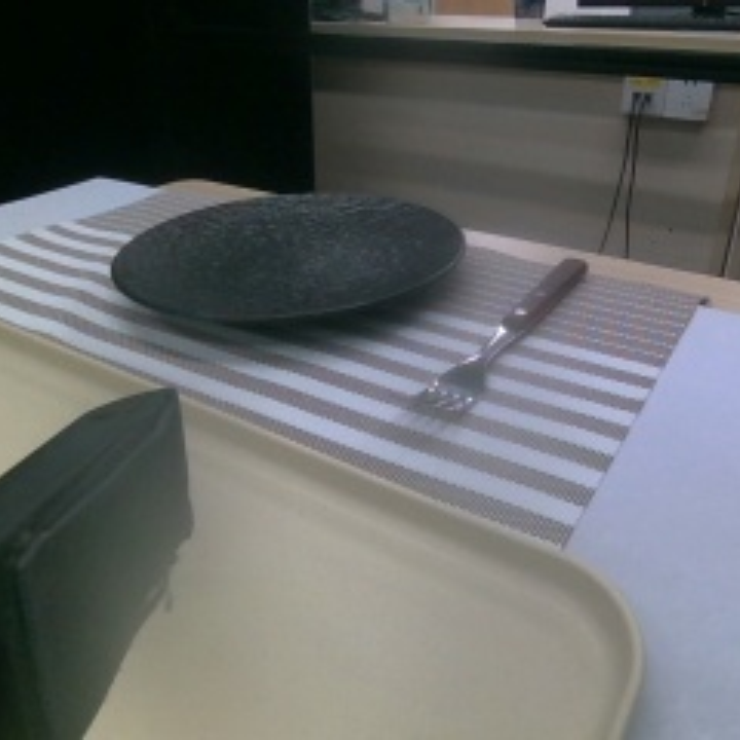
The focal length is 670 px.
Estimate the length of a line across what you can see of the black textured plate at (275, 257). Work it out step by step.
Actual span ~ 20.2 cm
Opposite edges: (112, 274), (464, 239)
Apparent span = sqrt((464 - 112)**2 + (274 - 239)**2) = 354 px
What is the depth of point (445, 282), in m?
0.411
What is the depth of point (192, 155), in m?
1.178
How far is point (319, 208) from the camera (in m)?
0.480
